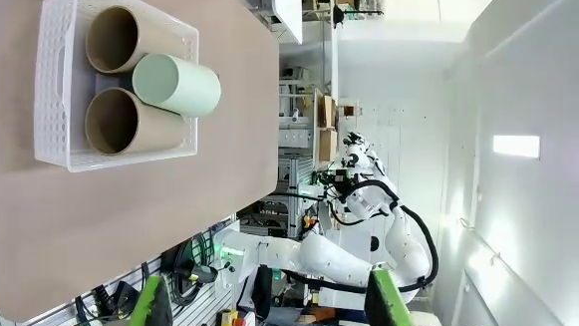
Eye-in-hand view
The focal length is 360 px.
Operator: What gripper opening do I need for the mint green cup at column 176, row 85 (cm)? A rough figure will do. Spell it out.
Robot: Seven centimetres.
Operator: The basket at column 66, row 80 or the beige cup at column 122, row 125, which one's closer?
Robot: The basket.
